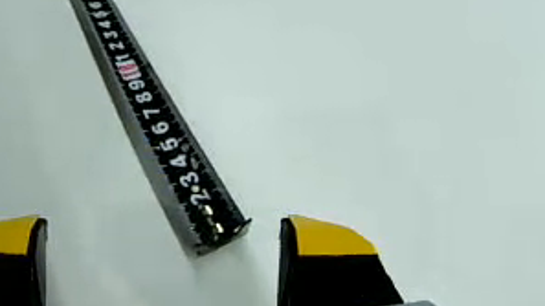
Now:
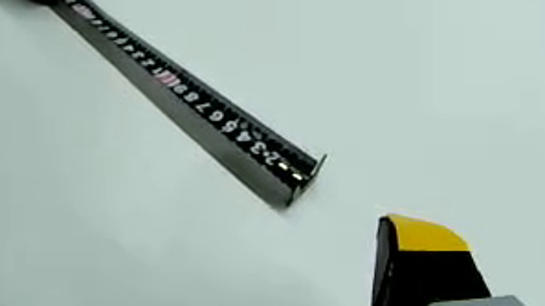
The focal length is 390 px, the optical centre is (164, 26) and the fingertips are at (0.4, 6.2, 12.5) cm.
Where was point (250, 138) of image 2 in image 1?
[185, 164]
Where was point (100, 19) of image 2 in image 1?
out of view
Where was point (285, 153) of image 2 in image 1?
[215, 196]
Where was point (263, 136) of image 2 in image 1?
[200, 167]
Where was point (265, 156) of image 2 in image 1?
[192, 192]
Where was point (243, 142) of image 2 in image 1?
[175, 167]
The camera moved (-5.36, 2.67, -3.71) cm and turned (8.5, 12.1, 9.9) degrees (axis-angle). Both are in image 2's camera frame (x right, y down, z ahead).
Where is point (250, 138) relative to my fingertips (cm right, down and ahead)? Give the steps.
In image 1: (185, 164)
Lens distortion: small
Without the rotation = (185, 164) rotated by (-8.5, -12.1, -9.9) degrees = (132, 235)
Shift in x = 132 - 250 = -118 px
Pixels from centre = 132 - 164 = -32 px
Depth = (focal length · move right - pixels from centre · move ahead) / shift = (390 · (-5.36) - (-32) · (-3.71)) / (-118) = (-2090.4 - 118.72) / (-118) = -2209.12 / (-118) = 18.7 cm
Right of the camera ≈ 4.3 cm
Down from the camera ≈ 5.7 cm
From the fingertips = (right, down, depth) - fingertips = (4.3, 5.7, 18.7) - (0.4, 6.2, 12.5) = (3.9, -0.5, 6.2) cm
Between the fingers? no
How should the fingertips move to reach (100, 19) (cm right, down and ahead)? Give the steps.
In image 1: out of view, so can't triangulate
Depth ≈ 27.0 cm
Right of the camera = (x - centre x) · depth / focal length = (100 - 164) · 27.0 / 390 = -4.4 cm
Down from the camera = (y - centre y) · depth / focal length = (19 - 26) · 27.0 / 390 = -0.5 cm
From the fingertips = (right, down, depth) - fingertips = (-4.4, -0.5, 27.0) - (0.4, 6.2, 12.5) = (-4.8, -6.7, 14.5) cm
Between the fingers? no
